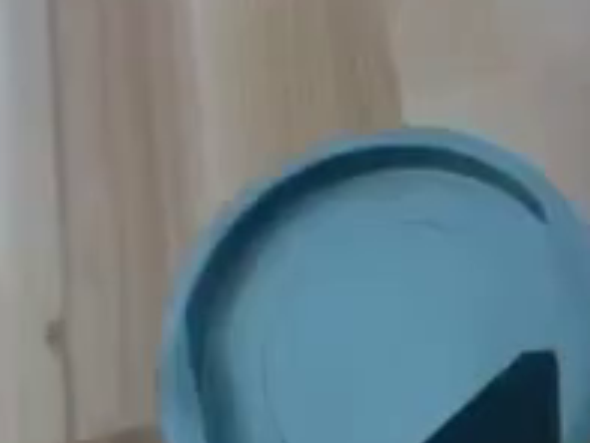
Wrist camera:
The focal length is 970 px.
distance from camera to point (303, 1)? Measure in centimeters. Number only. 22.8
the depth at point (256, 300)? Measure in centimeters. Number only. 14.9
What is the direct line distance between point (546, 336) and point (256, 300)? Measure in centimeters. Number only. 4.5
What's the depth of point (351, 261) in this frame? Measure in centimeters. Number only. 14.5
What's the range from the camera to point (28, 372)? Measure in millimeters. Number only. 214
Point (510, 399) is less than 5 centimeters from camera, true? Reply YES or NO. NO
